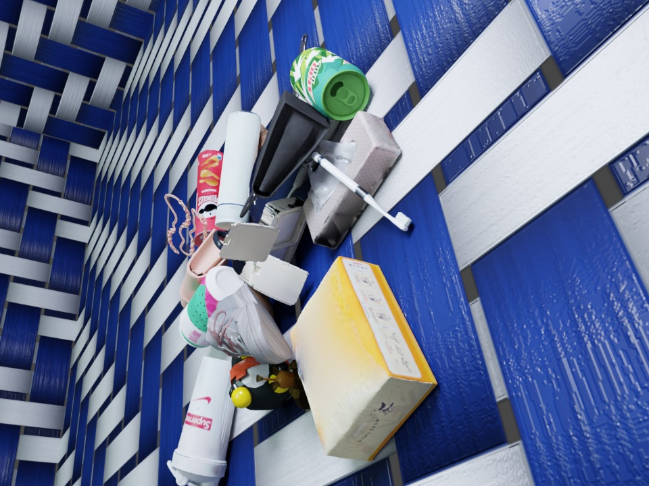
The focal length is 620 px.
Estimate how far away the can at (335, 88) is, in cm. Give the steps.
Opposite edges: (294, 60), (366, 108)
Actual size across the line of sight ≈ 13.2 cm
Apparent size = sqrt((366 - 294)^2 + (108 - 60)^2) = 87 px
Distance = focal length * actual size / apparent size = 620 * 13.2 / 87 = 94.1 cm
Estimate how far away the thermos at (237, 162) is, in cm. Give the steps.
Opposite edges: (242, 110), (227, 230)
Actual size across the line of sight ≈ 23.2 cm
Apparent size = sqrt((242 - 227)^2 + (230 - 110)^2) = 121 px
Distance = focal length * actual size / apparent size = 620 * 23.2 / 121 = 118.9 cm
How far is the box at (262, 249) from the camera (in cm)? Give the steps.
Opposite edges: (288, 197), (288, 305)
Actual size across the line of sight ≈ 16.2 cm
Apparent size = 305 - 197 = 108 px
Distance = focal length * actual size / apparent size = 620 * 16.2 / 108 = 93.0 cm
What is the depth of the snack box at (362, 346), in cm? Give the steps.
Opposite edges: (338, 257), (370, 460)
Actual size across the line of sight ≈ 24.5 cm
Apparent size = sqrt((370 - 338)^2 + (460 - 257)^2) = 206 px
Distance = focal length * actual size / apparent size = 620 * 24.5 / 206 = 73.7 cm
